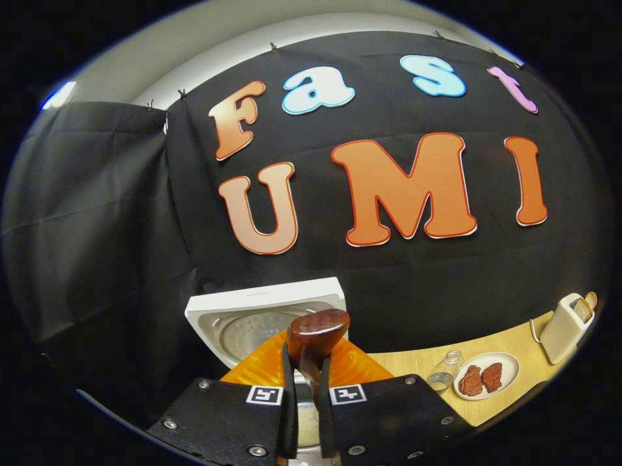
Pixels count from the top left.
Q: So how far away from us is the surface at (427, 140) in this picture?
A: 42.5 centimeters.
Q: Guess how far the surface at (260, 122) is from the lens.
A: 57.5 centimeters.
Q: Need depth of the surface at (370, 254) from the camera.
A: 53.7 centimeters.
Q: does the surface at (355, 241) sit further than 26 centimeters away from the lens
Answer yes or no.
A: Yes.
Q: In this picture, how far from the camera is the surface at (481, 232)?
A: 42.2 centimeters.
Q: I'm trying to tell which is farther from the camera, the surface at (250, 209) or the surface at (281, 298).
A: The surface at (250, 209).
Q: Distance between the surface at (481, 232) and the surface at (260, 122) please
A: 76.6 centimeters.
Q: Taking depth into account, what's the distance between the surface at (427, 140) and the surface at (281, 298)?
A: 53.1 centimeters.
